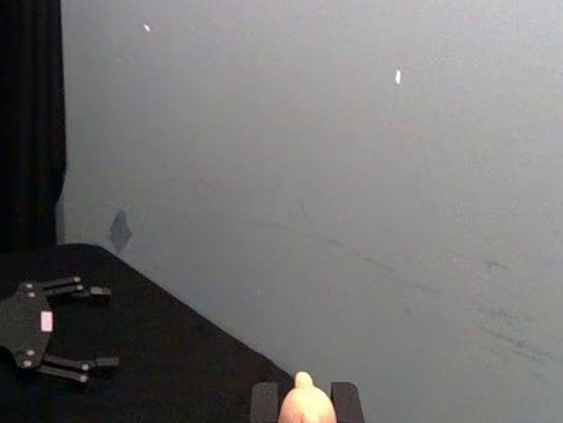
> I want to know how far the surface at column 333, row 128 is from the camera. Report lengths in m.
0.579 meters
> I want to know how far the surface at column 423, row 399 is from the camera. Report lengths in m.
0.538 meters
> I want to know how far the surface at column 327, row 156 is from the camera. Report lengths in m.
0.589 meters
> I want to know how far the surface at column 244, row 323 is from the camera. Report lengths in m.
0.717 meters
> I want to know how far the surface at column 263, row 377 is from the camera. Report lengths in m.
0.640 meters
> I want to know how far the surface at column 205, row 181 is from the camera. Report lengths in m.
0.740 meters
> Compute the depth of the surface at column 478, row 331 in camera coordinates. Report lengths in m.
0.489 meters
